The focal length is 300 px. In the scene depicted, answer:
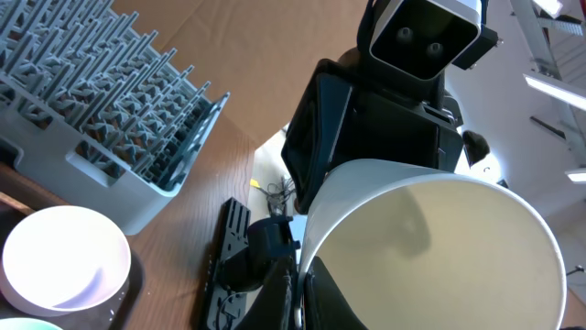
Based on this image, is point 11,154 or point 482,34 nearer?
point 482,34

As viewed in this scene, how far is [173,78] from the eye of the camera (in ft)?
2.433

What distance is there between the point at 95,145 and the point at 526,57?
4.855 meters

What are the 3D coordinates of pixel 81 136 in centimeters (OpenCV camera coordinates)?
(-25.5, -3.5, 35.2)

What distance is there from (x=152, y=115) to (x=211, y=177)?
0.181 metres

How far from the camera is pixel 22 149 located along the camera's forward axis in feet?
1.167

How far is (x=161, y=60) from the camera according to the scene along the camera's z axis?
2.290 ft

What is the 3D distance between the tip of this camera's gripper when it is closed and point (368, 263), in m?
0.065

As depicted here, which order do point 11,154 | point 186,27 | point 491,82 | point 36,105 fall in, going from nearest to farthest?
point 36,105
point 11,154
point 186,27
point 491,82

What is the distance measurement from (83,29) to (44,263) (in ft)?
1.381

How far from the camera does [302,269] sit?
0.081 metres

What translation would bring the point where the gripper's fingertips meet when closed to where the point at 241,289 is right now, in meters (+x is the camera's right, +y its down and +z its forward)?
(-0.086, 0.166, 0.384)

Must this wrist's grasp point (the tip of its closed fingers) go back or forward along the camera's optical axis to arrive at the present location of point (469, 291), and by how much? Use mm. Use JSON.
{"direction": "forward", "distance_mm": 30}

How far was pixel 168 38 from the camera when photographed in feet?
2.623

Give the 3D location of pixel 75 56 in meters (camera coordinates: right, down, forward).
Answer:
(-0.390, -0.193, 0.522)

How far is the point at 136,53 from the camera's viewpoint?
0.649m

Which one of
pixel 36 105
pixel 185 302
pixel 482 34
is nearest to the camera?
pixel 482 34

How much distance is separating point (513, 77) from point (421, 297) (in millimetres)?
4805

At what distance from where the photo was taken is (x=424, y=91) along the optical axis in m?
0.186

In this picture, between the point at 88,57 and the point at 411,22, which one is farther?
the point at 88,57

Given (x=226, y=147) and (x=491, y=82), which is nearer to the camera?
(x=226, y=147)

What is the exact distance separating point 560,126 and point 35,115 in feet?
17.875

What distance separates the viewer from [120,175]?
381 millimetres

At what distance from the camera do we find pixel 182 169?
48.2cm

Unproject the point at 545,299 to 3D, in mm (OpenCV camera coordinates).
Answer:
(88, 47, 104)

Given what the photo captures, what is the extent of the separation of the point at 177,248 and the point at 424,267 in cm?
44.5

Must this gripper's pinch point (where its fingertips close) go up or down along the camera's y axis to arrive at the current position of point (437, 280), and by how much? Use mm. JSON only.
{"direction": "down", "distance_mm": 19}
